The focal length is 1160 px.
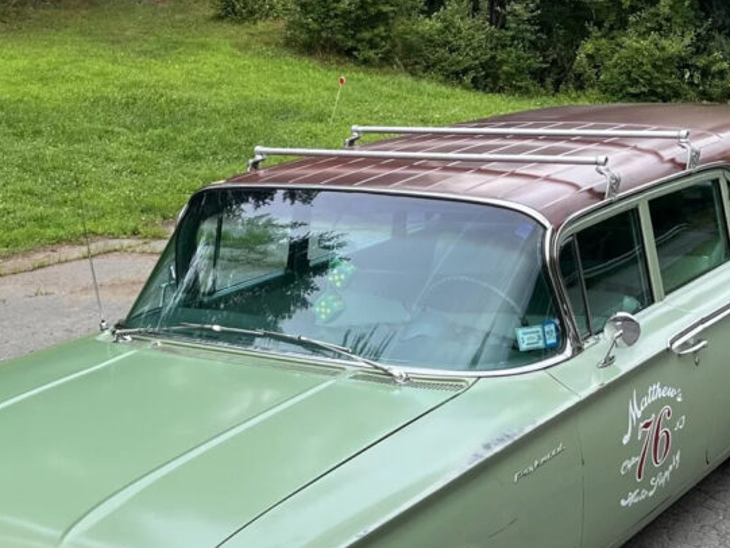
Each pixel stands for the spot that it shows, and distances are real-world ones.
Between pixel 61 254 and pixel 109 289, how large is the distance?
1456 millimetres

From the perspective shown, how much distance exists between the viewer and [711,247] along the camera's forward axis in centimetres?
473

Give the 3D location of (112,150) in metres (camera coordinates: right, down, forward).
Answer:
(-2.88, -1.40, 13.35)

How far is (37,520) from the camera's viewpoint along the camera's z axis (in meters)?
2.77

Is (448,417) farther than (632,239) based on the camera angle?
No

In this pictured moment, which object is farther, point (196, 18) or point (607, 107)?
point (196, 18)

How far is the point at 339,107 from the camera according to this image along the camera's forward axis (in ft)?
56.5

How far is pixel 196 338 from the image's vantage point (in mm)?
3959

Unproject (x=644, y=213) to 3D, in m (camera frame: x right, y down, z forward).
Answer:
(1.03, -0.22, 4.30)

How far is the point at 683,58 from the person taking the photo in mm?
22224

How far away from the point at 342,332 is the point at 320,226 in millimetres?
502

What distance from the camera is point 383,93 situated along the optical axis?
63.3 ft

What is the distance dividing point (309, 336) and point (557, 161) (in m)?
1.24

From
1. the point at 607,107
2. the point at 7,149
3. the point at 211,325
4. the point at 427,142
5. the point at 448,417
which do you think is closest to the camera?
the point at 448,417

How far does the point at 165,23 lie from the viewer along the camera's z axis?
25.1 metres

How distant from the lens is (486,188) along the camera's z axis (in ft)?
13.1

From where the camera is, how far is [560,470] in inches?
136

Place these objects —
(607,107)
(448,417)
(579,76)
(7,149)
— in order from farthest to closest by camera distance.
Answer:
1. (579,76)
2. (7,149)
3. (607,107)
4. (448,417)

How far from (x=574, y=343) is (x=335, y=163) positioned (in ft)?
4.37

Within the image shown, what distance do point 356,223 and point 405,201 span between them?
184 mm

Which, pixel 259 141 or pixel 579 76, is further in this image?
pixel 579 76

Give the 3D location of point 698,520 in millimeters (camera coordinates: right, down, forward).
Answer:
(1371, 1012, 4687)

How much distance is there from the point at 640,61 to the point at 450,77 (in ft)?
11.8
